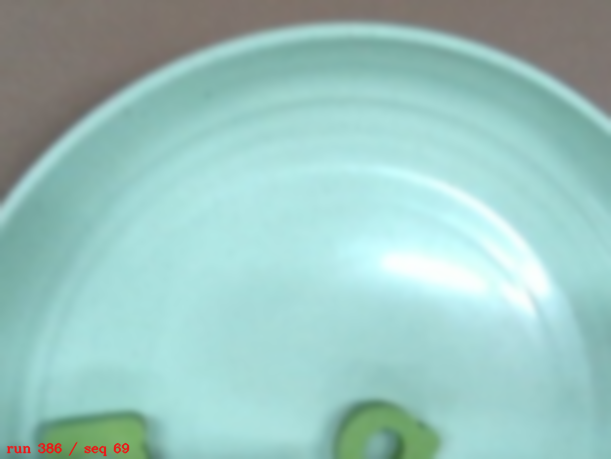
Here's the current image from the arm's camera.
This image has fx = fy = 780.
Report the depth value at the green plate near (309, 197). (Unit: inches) 8 inches
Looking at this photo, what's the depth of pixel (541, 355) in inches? 8 inches
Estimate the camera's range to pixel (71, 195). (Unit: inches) 7 inches
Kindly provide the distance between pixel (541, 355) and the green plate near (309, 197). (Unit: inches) 3 inches
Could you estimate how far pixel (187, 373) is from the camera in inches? 8 inches
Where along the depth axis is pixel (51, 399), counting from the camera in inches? 7 inches
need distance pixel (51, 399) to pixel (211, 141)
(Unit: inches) 3 inches
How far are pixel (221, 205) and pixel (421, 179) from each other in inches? 2 inches
